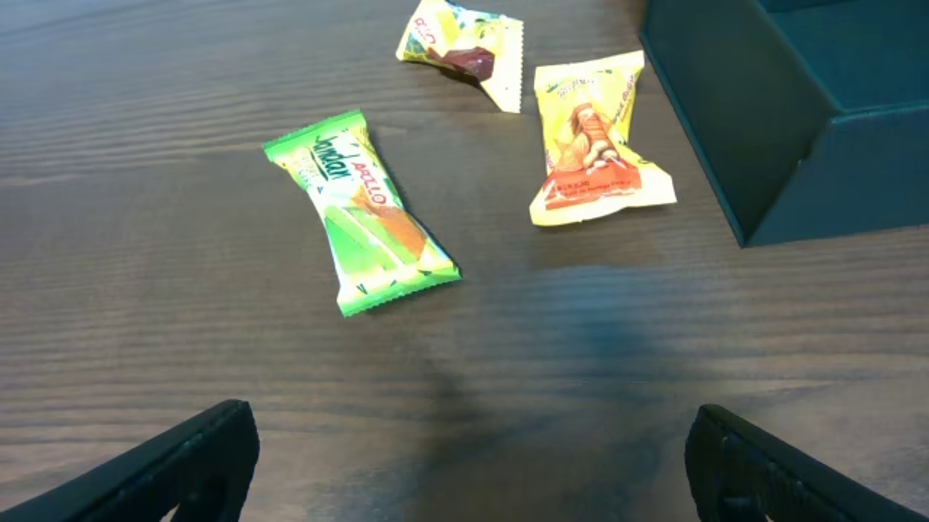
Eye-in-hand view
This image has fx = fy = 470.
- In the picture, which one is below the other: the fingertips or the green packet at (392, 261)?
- The fingertips.
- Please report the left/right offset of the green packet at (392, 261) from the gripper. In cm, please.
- 3.3 centimeters left.
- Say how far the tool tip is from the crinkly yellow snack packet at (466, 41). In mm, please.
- About 258 millimeters.
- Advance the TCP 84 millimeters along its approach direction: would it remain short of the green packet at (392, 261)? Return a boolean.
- True
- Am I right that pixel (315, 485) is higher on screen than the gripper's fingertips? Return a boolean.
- False.
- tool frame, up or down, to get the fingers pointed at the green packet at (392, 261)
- Down.
